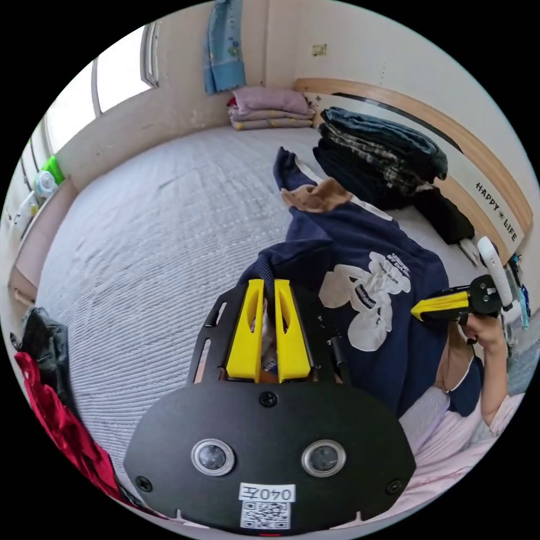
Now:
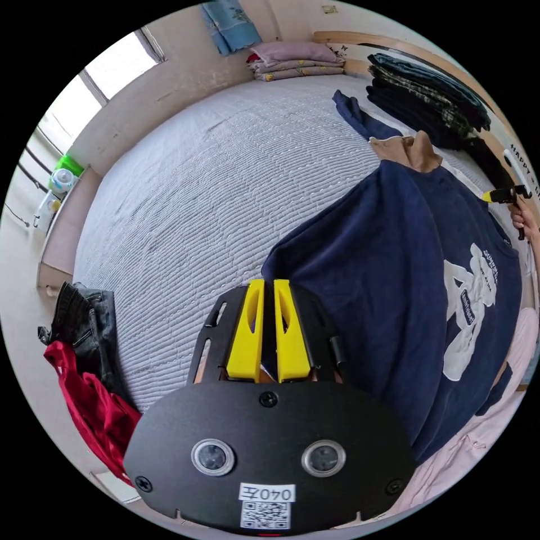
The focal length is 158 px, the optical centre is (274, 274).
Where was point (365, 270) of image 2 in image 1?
hidden
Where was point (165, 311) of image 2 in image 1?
[100, 359]
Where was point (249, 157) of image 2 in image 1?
[173, 235]
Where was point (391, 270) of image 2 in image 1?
hidden
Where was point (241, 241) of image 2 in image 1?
[147, 320]
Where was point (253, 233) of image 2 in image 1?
[155, 316]
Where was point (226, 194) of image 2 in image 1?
[146, 273]
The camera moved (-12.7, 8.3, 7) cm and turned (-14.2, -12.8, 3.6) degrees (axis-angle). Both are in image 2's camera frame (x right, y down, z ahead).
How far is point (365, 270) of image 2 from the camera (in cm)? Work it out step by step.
In image 1: hidden, so can't triangulate
Depth by eye ≈ 17.7 cm
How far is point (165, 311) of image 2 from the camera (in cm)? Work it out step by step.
In image 1: (100, 359)
Lens distortion: too large to triangulate
Depth by eye ≈ 22.0 cm
